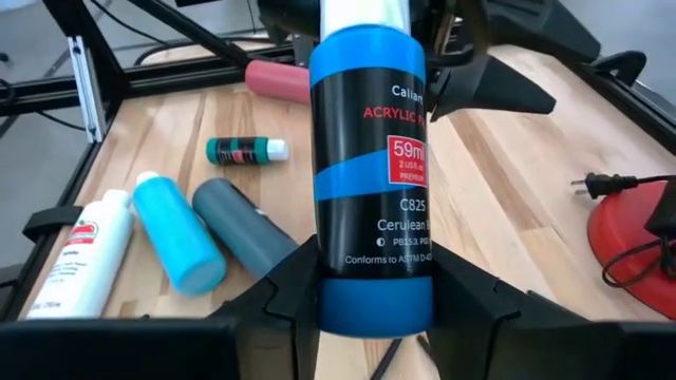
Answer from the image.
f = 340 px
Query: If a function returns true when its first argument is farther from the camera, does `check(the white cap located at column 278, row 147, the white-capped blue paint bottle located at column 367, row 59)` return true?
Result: yes
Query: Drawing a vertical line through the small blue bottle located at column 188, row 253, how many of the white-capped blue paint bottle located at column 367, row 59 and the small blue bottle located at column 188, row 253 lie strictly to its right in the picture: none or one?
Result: one
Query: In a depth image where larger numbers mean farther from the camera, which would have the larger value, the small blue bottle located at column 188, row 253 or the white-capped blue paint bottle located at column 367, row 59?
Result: the small blue bottle
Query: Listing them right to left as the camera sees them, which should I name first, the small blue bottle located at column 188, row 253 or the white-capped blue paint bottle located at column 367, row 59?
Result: the white-capped blue paint bottle
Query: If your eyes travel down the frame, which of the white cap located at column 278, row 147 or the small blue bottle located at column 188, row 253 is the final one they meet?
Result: the small blue bottle
